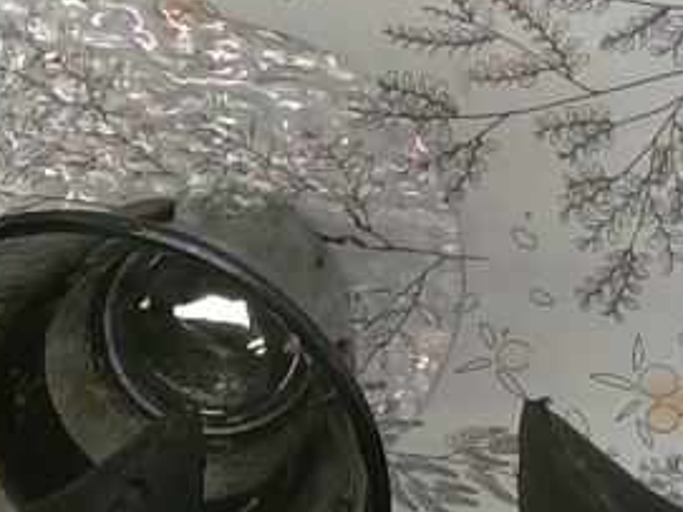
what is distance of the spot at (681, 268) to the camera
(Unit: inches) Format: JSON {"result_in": 9.4}
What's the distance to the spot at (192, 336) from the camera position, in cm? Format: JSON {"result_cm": 22.9}
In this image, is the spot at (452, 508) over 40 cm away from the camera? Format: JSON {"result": false}
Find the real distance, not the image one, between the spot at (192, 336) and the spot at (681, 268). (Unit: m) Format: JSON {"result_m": 0.118}
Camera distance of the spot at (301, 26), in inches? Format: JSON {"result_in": 9.1}
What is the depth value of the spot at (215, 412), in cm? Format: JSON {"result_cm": 23.1}
